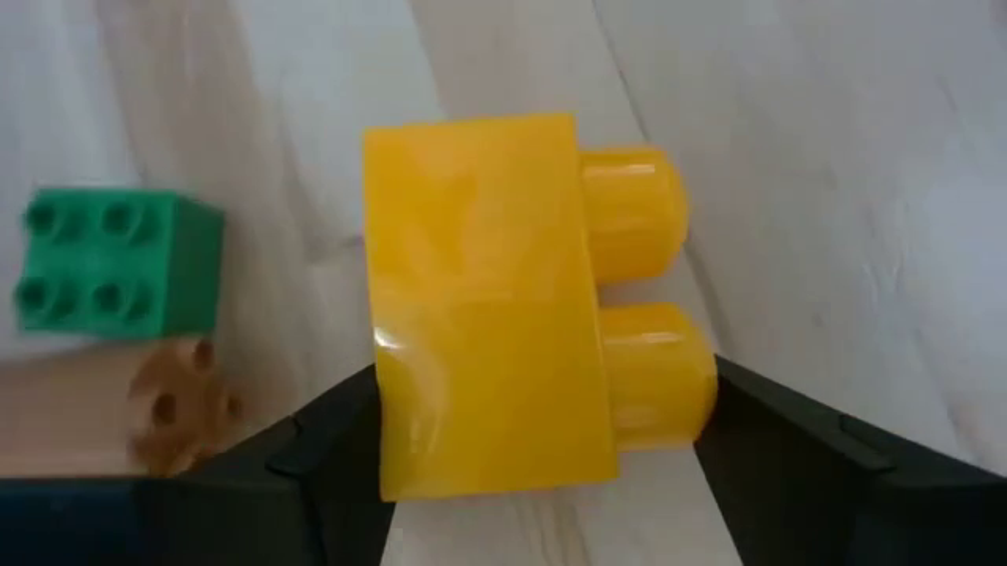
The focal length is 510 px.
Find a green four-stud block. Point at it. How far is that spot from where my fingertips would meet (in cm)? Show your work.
Where the fingertips would meet: at (554, 376), depth ≈ 11.0 cm
Green four-stud block: at (120, 277), depth ≈ 10.7 cm
Forward = object depth - fingertip depth = 10.7 - 11.0 = -0.3 cm
Right of the fingertips ≈ -9.2 cm
Down from the fingertips ≈ -2.1 cm
Distance = sqrt(forward^2 + right^2 + down^2) = sqrt((-0.3)^2 + (-9.2)^2 + (-2.1)^2) = 9.4 cm
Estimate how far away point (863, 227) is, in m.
0.12
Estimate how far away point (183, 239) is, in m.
0.11
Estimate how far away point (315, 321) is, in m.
0.12
